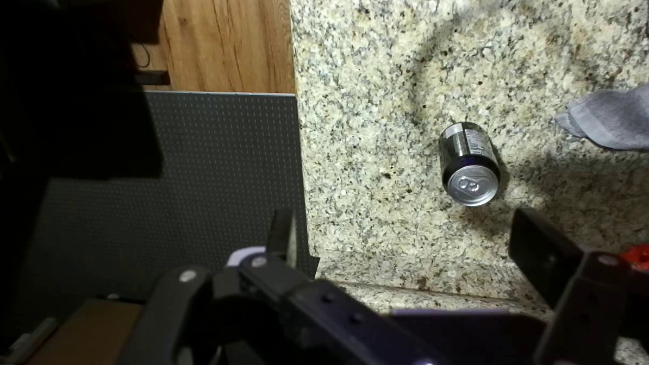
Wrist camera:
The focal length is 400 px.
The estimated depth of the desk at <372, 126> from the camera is 56.5 cm.
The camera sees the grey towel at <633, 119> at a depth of 43.7 cm.
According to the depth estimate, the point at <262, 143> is 161.6 cm from the camera.
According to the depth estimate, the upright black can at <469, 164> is 44.1 cm from the camera.
